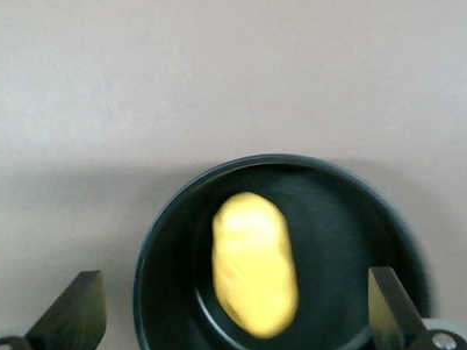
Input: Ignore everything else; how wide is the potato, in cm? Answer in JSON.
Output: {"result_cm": 5.3}
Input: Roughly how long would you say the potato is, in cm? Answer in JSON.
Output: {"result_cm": 9.4}
